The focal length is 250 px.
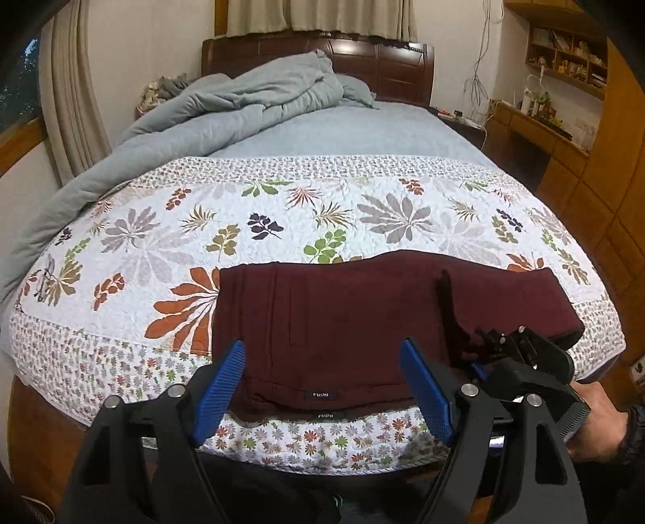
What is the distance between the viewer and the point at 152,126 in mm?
722

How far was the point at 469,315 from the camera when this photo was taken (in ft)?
0.979

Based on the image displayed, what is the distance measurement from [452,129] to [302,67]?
36.03 inches

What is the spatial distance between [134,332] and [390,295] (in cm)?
35.5

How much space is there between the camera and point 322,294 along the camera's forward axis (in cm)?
31.9

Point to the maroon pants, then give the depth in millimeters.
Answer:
(342,306), 309 millimeters

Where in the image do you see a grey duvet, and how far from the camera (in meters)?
(242, 105), 0.825 meters

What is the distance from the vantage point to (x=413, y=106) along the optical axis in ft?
4.704

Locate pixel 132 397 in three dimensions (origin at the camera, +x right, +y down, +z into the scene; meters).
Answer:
(-0.234, 0.152, 0.210)

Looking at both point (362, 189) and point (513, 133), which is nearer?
point (362, 189)

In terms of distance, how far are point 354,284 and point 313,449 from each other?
0.703 feet

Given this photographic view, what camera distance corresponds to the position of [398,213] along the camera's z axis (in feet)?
1.589

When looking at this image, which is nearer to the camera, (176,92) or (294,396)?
(294,396)

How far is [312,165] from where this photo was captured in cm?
65.5

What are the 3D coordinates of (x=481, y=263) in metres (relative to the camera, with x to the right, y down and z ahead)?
(0.269, -0.018, 0.357)

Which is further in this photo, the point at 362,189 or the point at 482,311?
the point at 362,189

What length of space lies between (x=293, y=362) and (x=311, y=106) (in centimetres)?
119.7

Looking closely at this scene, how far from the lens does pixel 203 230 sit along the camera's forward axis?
42.5cm

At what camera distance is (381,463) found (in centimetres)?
21.1

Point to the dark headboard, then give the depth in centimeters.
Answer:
(403,69), 129.9 centimeters

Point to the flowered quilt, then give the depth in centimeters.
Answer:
(282,209), 49.5 centimeters
